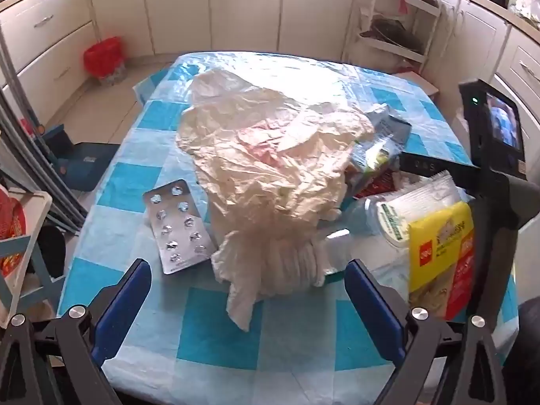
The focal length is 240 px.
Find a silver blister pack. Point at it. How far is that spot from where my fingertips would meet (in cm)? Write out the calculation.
Where the fingertips would meet: at (245, 256), depth ~ 13.1 cm
Silver blister pack: at (182, 238), depth ~ 19.4 cm
Ahead = object depth - fingertip depth = 19.4 - 13.1 = 6.3 cm
Right of the fingertips ~ -5.2 cm
Down from the fingertips ~ 0.3 cm
Distance = sqrt(ahead**2 + right**2 + down**2) = sqrt(6.3**2 + (-5.2)**2 + 0.3**2) = 8.2 cm
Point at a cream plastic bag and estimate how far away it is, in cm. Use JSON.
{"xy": [270, 156], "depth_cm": 15.4}
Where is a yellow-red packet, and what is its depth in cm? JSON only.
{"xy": [440, 238], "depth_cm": 12.3}
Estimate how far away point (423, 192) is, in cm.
15.4
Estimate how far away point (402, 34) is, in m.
0.814
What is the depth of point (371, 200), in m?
0.153
